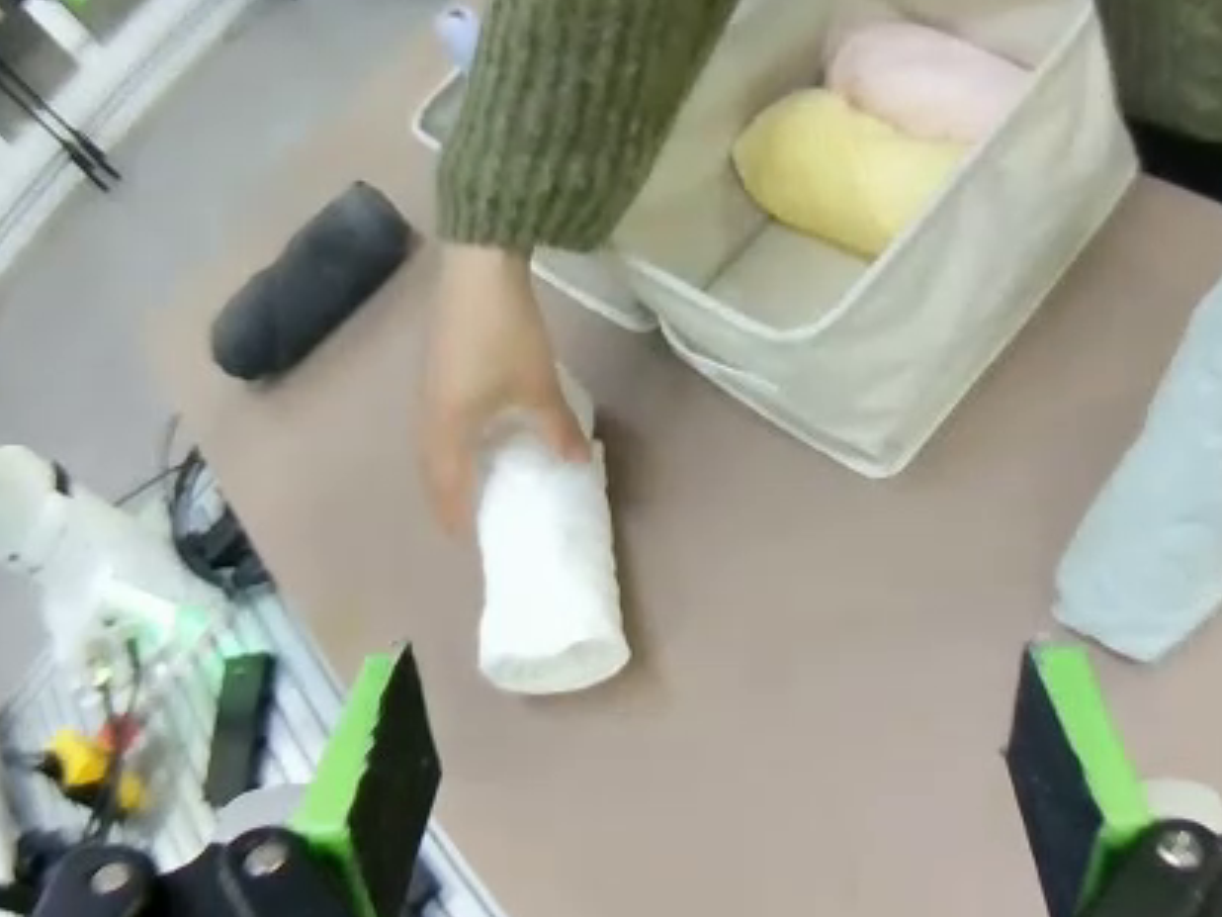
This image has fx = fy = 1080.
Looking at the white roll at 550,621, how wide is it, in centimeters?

~7.3 centimeters.

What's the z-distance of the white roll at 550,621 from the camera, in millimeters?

~568 millimeters.

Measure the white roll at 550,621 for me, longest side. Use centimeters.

~14.4 centimeters.

